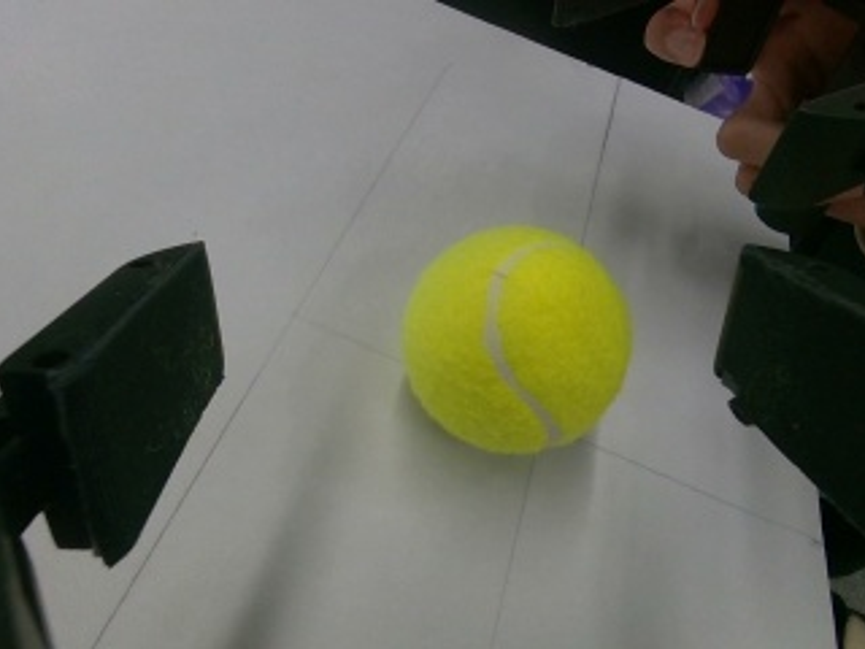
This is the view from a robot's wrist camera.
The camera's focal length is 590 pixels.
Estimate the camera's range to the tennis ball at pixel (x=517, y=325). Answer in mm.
144
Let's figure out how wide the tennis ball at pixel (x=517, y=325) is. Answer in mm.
61
